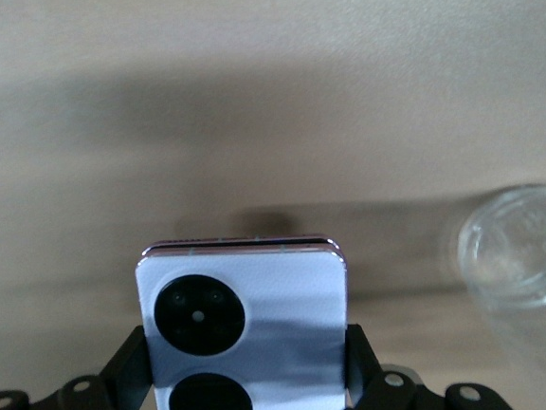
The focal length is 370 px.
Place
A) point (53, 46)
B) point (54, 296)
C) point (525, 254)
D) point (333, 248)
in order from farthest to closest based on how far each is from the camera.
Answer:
point (54, 296)
point (525, 254)
point (53, 46)
point (333, 248)

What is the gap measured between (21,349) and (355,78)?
23.3 centimetres

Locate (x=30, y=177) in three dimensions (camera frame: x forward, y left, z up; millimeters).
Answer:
(170, 113, 13)

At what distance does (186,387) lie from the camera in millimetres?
133

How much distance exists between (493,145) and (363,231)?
0.065m

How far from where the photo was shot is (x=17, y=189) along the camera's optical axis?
17.2 centimetres

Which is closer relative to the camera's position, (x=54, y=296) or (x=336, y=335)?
(x=336, y=335)

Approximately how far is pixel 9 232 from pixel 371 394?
0.597 ft

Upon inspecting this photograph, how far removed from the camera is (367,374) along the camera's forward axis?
0.116 metres

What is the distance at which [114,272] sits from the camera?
0.187m

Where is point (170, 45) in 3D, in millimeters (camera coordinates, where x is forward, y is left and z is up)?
(145, 41, 64)

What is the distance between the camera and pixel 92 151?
0.536ft

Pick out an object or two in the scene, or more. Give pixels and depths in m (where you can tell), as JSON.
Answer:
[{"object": "phone", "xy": [243, 306], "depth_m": 0.125}, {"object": "clear round glass", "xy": [522, 258]}]

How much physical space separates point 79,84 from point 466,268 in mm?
193

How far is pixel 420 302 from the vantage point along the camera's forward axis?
18.3 cm

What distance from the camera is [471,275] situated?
0.576 feet

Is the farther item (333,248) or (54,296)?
(54,296)

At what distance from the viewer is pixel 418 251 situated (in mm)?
173
